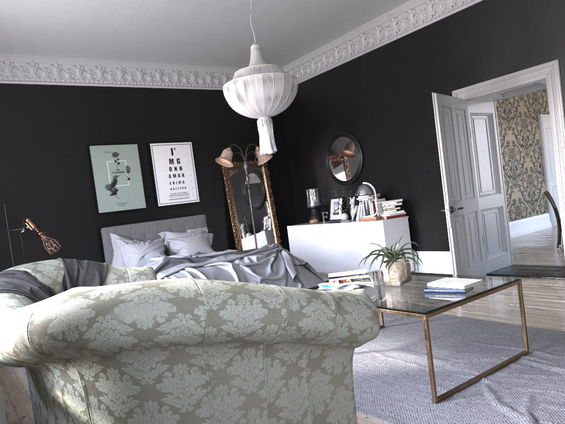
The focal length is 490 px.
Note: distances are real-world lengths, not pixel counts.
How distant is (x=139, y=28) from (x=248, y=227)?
3.88m

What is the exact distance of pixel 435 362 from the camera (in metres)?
3.64

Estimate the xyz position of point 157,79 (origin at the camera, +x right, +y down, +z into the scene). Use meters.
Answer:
(-2.11, -2.40, 8.25)

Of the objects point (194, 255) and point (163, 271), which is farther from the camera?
point (194, 255)

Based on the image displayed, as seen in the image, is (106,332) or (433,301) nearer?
(106,332)

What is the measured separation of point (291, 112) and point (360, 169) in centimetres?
220

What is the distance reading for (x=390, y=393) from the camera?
3201 millimetres

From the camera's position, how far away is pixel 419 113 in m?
7.15

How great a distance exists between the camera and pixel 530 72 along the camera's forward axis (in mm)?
5755

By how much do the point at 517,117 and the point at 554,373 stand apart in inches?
338

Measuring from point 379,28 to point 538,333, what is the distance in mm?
5227

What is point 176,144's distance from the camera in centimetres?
840

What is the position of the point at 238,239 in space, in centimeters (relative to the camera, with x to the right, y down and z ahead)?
(-81, 32, 888)

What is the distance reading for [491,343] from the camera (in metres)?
3.90

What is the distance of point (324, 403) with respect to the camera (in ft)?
6.60

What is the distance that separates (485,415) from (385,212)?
4.83m

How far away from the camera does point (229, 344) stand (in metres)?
1.72

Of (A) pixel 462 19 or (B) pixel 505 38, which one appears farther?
(A) pixel 462 19

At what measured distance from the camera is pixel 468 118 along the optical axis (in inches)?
255

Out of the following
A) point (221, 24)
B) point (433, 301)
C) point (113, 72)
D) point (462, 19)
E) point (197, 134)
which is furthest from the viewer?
point (197, 134)

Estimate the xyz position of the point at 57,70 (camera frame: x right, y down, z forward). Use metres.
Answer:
(-3.37, -2.27, 7.33)

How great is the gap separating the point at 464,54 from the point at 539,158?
221 inches

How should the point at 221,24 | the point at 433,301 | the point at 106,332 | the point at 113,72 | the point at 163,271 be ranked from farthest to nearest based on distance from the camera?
the point at 113,72 → the point at 221,24 → the point at 163,271 → the point at 433,301 → the point at 106,332
